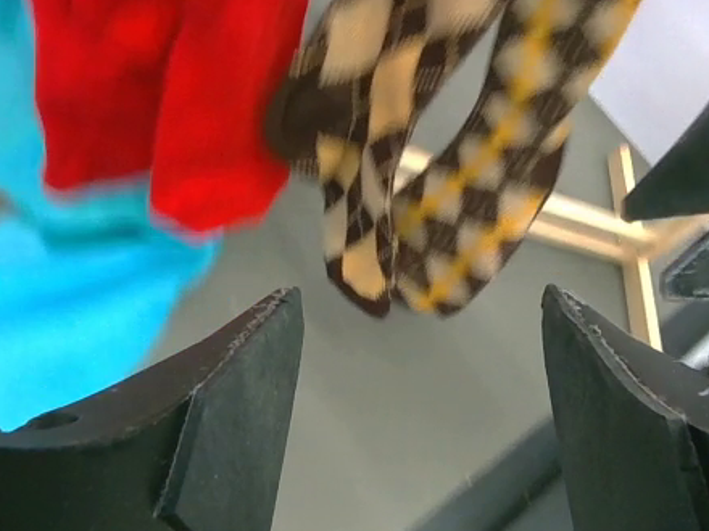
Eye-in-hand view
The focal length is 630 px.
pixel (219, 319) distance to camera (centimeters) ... 45.6
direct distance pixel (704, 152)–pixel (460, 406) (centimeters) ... 26.3
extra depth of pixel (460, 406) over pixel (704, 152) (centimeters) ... 18.1
